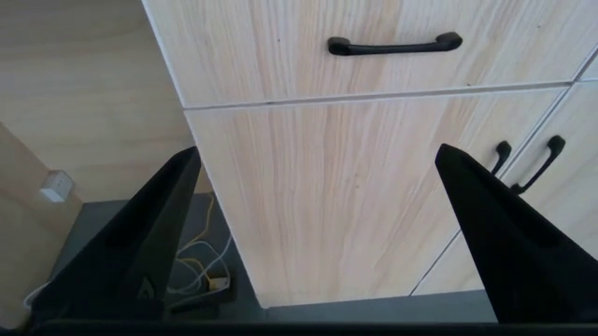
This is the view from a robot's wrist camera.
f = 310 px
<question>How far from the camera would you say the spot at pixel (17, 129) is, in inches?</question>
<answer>35.8 inches.</answer>
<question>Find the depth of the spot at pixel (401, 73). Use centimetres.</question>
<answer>35.0 centimetres.</answer>
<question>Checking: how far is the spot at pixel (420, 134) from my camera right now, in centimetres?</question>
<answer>44.0 centimetres.</answer>
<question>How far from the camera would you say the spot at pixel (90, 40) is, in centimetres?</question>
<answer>74.1 centimetres.</answer>
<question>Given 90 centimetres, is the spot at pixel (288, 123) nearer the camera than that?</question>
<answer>Yes.</answer>
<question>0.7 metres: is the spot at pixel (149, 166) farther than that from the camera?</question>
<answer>Yes.</answer>
